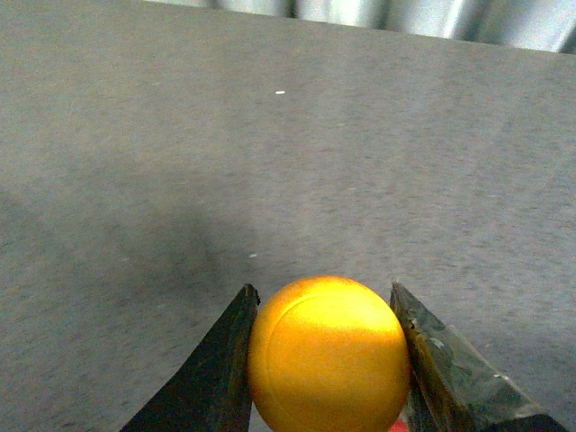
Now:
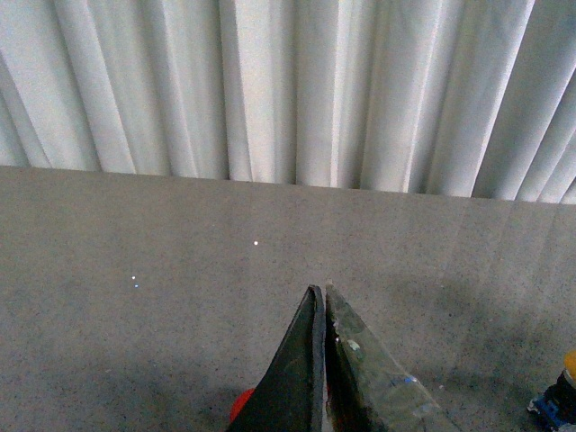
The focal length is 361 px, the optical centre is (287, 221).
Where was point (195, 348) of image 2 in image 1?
hidden
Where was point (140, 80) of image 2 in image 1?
out of view
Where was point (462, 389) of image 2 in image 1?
out of view
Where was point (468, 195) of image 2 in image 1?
out of view
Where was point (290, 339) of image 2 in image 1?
on the gripper
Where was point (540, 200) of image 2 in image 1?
out of view
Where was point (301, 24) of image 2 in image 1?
out of view
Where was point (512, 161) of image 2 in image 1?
out of view
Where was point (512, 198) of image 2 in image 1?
out of view
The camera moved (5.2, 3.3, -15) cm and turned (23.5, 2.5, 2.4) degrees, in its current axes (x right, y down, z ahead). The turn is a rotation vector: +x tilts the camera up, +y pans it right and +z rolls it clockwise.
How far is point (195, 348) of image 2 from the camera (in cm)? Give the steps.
In image 1: hidden, so can't triangulate
Estimated depth ~ 37.7 cm
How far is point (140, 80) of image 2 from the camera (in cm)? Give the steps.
In image 1: out of view, so can't triangulate
Estimated depth ~ 63.2 cm
